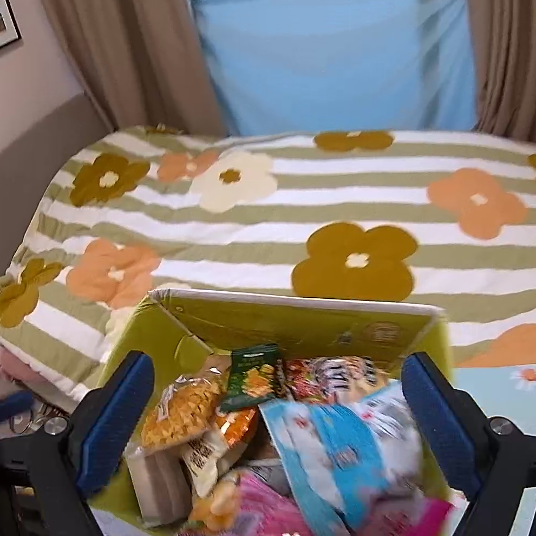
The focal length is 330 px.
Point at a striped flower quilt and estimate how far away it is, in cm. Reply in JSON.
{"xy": [356, 232], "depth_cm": 79.0}
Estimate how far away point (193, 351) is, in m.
0.40
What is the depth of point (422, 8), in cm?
88.2
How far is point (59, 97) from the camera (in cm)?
107.5
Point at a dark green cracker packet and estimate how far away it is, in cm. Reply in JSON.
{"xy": [250, 378], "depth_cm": 31.4}
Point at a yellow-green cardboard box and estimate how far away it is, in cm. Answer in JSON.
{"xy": [383, 327], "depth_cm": 29.4}
